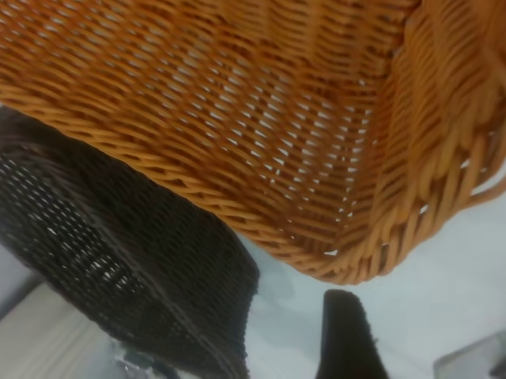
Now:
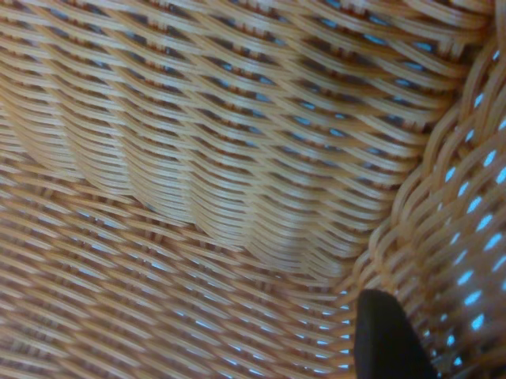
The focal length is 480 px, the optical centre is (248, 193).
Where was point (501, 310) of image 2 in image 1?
on the gripper
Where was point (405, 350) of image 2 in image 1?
on the gripper
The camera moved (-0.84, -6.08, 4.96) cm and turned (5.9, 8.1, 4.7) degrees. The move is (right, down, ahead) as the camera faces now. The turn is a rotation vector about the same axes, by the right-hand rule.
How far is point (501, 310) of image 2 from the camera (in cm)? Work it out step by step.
Same point in image 1: it moves with the camera, so can't triangulate
Depth by eye: about 9.6 cm
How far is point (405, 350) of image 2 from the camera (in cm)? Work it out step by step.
Same point in image 1: it moves with the camera, so can't triangulate
Depth by eye: about 9.2 cm
